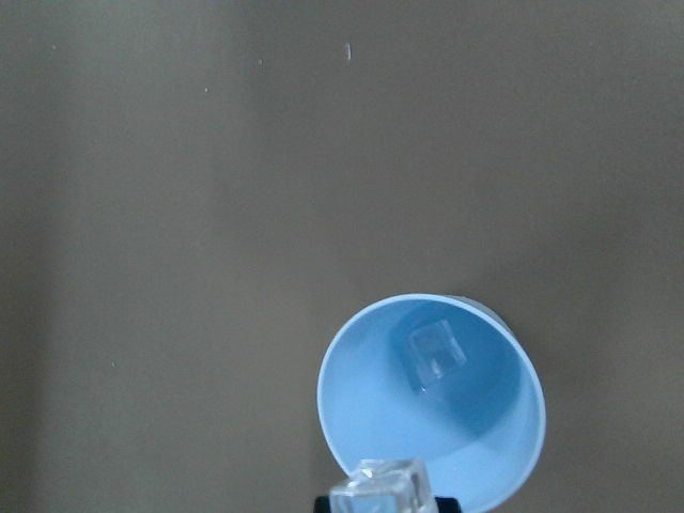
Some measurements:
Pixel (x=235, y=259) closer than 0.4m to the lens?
yes
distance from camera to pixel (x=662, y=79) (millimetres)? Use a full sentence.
Pixel (x=662, y=79) appears at a camera distance of 209mm.
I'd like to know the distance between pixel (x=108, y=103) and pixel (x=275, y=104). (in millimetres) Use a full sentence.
The distance separating pixel (x=108, y=103) and pixel (x=275, y=104) is roughly 119mm.
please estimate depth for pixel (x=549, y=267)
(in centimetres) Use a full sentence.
From where the picture was taken, pixel (x=549, y=267) is about 22.6cm away.
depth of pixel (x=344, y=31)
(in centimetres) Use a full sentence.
Pixel (x=344, y=31) is at a depth of 25.7cm.
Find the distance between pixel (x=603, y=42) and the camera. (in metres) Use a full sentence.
Seen from the camera, pixel (x=603, y=42) lies at a depth of 0.216m.
